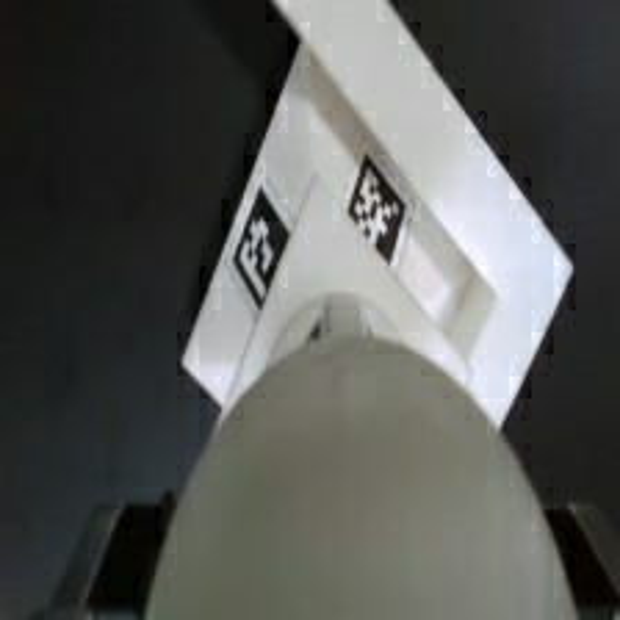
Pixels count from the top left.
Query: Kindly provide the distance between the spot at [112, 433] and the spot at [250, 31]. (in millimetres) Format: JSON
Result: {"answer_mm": 114}
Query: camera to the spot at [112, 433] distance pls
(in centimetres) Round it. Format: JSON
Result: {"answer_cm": 19}
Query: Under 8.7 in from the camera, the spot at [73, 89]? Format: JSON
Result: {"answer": true}
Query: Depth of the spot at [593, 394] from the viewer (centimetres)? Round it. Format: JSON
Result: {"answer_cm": 20}
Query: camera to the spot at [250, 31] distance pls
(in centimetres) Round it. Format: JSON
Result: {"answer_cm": 17}
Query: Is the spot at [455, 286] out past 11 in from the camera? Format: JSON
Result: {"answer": false}
